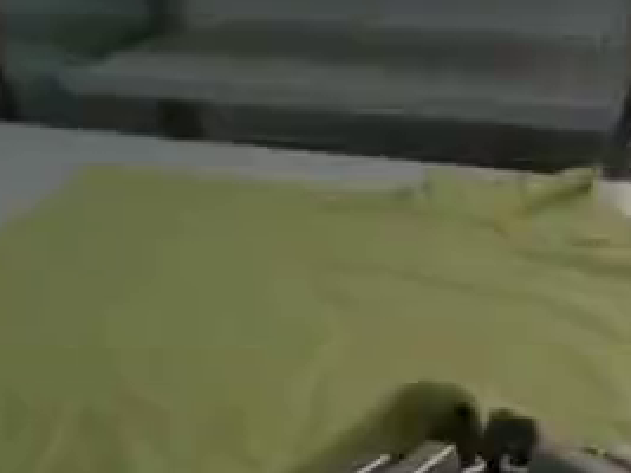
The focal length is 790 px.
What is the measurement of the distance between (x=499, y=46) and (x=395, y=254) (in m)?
0.906

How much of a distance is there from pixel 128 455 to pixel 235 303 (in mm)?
139

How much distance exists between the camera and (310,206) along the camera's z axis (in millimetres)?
631

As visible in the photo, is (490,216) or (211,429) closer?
(211,429)

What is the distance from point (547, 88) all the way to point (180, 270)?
2.468 ft

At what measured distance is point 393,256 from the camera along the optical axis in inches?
21.32

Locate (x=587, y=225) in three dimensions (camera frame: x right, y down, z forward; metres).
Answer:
(0.201, -0.008, 0.559)

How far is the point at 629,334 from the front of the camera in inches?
16.87

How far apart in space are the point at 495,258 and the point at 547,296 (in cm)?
6.2

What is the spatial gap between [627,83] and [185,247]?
79.9 centimetres

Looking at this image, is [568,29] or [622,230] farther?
[568,29]

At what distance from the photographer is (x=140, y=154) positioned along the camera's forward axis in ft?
2.547

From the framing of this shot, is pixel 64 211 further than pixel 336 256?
Yes

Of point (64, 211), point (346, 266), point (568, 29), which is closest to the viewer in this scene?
point (346, 266)

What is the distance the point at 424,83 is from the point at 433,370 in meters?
0.824

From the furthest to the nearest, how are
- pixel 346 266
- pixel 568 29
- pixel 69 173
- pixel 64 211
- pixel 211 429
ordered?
pixel 568 29, pixel 69 173, pixel 64 211, pixel 346 266, pixel 211 429

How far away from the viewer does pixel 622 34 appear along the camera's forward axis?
131.6cm

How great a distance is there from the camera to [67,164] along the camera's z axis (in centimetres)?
76.0

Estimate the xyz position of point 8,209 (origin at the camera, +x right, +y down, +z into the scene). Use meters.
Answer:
(-0.237, -0.021, 0.673)

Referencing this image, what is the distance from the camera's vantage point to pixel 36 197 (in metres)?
0.690

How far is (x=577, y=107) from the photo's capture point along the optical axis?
104.3 cm

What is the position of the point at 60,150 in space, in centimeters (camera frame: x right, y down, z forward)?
(-23.6, -8.1, 80.4)

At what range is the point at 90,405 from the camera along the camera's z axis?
42.1cm
